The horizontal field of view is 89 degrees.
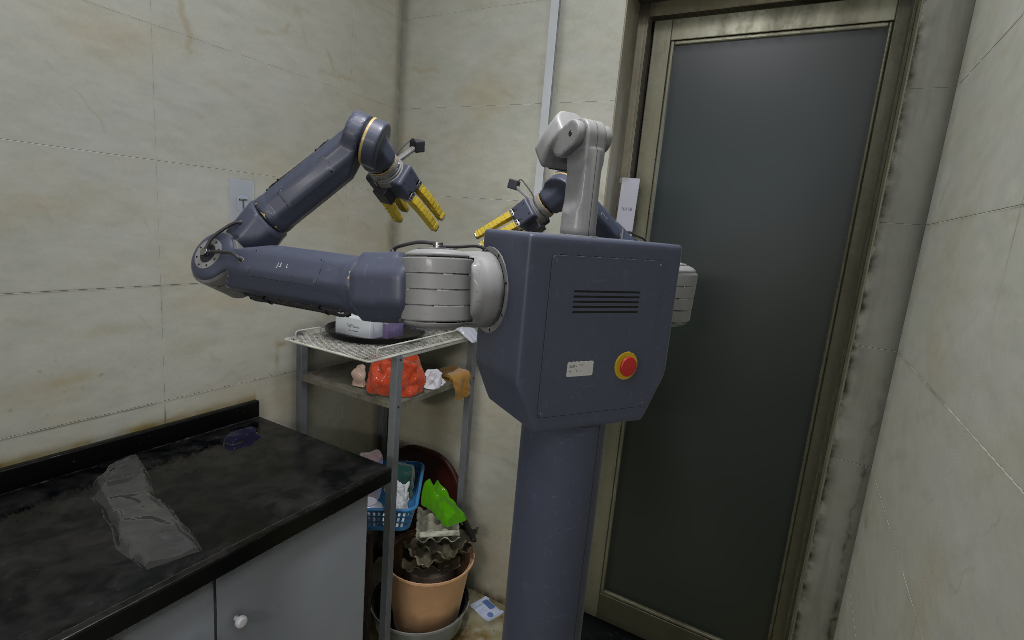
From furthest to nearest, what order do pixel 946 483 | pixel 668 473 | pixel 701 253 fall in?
pixel 668 473
pixel 701 253
pixel 946 483

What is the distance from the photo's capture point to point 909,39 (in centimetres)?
122.8

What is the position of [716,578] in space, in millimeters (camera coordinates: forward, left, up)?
(1674, -658, -831)

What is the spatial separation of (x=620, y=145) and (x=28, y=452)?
1669 millimetres

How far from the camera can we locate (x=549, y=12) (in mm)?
1578

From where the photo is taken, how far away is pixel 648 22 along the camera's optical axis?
1.54 meters

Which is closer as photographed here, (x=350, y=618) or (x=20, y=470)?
(x=20, y=470)

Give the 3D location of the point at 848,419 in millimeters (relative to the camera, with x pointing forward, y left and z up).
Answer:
(1317, -852, -252)

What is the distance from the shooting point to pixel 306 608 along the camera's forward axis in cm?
116.8

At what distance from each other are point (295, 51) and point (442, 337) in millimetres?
951

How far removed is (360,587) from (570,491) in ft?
2.51

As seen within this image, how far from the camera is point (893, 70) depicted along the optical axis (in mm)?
1297

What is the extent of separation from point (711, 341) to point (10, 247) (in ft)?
5.64

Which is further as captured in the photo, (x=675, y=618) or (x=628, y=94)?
(x=675, y=618)

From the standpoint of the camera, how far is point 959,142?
3.383 feet

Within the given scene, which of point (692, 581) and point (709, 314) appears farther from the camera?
point (692, 581)

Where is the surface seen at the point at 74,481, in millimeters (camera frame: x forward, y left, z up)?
(1144, 961, -355)

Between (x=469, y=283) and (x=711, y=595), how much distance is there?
148.8 centimetres

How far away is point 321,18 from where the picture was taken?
1.56 metres

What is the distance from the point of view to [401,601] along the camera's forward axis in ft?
5.52

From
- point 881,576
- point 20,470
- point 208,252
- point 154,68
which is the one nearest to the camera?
point 208,252

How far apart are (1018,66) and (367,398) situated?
1.53 meters

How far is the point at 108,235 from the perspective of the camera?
117.8 centimetres
